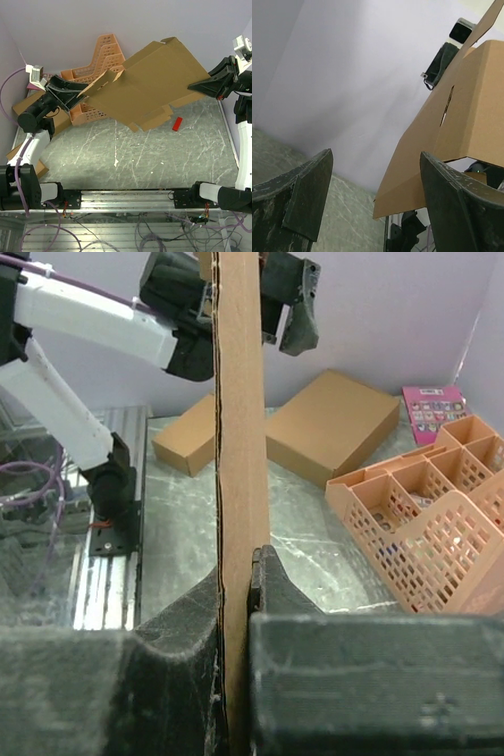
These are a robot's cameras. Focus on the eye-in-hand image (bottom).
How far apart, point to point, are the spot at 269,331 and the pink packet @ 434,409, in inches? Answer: Around 24.5in, point to point.
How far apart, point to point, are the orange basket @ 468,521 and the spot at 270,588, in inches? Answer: Around 17.7in, point to point.
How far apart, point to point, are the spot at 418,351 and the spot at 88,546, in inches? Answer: Around 31.6in, point to point.
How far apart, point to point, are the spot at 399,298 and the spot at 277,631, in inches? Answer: Around 39.0in, point to point.
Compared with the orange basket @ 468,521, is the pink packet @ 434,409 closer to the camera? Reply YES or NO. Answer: NO
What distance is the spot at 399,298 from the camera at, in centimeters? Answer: Approximately 87.8cm.
